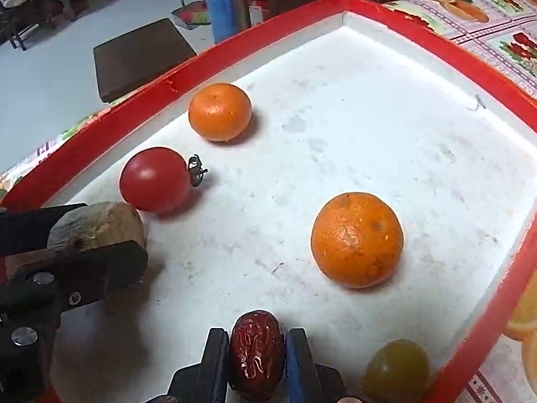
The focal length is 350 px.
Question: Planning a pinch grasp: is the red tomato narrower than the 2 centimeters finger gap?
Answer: Nope.

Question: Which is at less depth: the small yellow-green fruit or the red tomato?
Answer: small yellow-green fruit

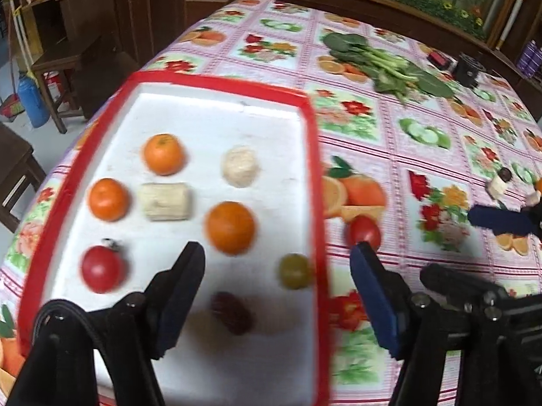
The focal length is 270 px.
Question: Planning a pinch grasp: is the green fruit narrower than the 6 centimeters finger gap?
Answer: Yep.

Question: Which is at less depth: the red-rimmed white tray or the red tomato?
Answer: red tomato

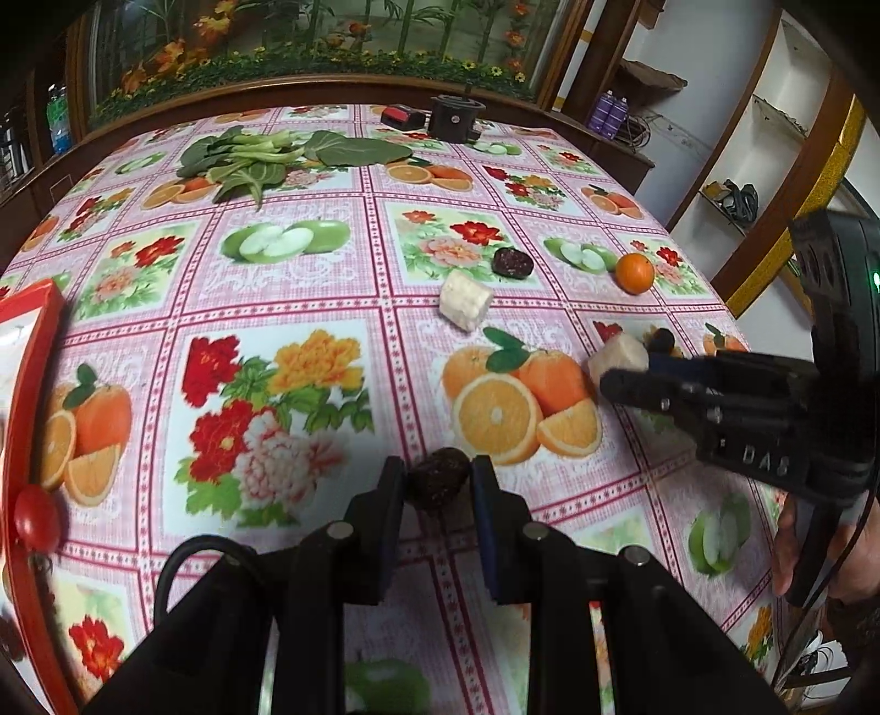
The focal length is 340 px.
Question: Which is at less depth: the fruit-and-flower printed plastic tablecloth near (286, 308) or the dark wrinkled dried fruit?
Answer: dark wrinkled dried fruit

